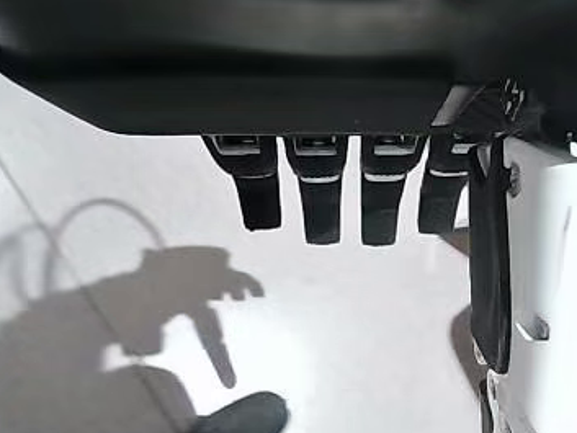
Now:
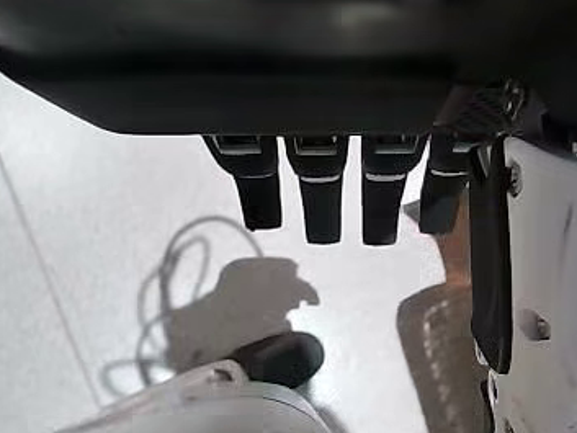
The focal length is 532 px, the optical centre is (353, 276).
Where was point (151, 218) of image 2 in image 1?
[256, 269]
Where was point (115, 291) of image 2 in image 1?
[240, 344]
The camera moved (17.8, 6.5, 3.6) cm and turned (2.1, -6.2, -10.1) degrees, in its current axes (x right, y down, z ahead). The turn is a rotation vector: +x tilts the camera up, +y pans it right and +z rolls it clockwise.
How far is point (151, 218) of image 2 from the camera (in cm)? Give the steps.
Same point in image 1: (256, 269)
Lens distortion: small
Without the rotation = (256, 269) rotated by (-2.1, 6.2, 10.1) degrees = (315, 277)
Parallax in x = 315 − 151 = 164 px
Pixels from centre = 315 − 353 = -38 px
Depth = (focal length × move right − pixels from centre × move ahead) ÷ parallax = (532 × 17.8 − (-38) × 3.6) ÷ 164 = (9469.6 − (-136.8)) ÷ 164 = 9606.4 ÷ 164 = 58.6 cm
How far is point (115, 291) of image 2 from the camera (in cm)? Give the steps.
Same point in image 1: (240, 344)
Lens distortion: small
Without the rotation = (240, 344) rotated by (-2.1, 6.2, 10.1) degrees = (287, 347)
Parallax in x = 287 − 115 = 172 px
Pixels from centre = 287 − 353 = -66 px
Depth = (focal length × move right − pixels from centre × move ahead) ÷ parallax = (532 × 17.8 − (-66) × 3.6) ÷ 172 = (9469.6 − (-237.6)) ÷ 172 = 9707.2 ÷ 172 = 56.4 cm
